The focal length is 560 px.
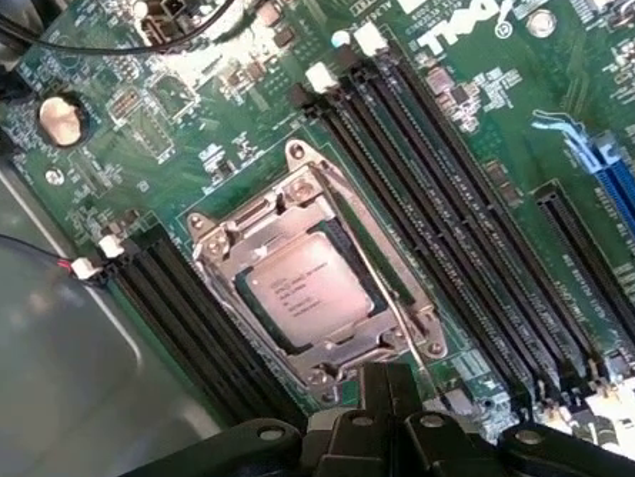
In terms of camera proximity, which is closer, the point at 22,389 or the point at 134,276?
the point at 22,389

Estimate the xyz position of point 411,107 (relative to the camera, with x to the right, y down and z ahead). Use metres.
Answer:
(0.033, -0.045, 0.192)

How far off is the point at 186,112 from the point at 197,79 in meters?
0.014

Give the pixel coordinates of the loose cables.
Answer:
[100,52]

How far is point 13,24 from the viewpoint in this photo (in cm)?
24.4

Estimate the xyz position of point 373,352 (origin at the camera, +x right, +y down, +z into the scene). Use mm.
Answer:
(23, 46, 228)

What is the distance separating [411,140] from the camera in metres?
0.194

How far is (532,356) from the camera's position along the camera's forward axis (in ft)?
0.692

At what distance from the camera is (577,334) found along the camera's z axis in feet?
0.659

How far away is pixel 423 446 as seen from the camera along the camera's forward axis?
3.95 inches

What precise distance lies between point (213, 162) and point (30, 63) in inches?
3.50

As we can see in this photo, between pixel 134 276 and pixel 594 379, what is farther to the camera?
pixel 134 276

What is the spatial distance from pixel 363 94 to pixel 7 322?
6.43 inches

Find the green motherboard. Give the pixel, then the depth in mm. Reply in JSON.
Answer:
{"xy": [514, 122], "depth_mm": 185}

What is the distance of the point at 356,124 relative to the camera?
0.651 feet

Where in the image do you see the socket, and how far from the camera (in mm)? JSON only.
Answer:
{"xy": [316, 284], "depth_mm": 222}

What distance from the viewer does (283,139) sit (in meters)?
0.213

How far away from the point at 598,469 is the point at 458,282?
12.1cm

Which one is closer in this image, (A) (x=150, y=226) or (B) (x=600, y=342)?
(B) (x=600, y=342)

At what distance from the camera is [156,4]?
0.660ft
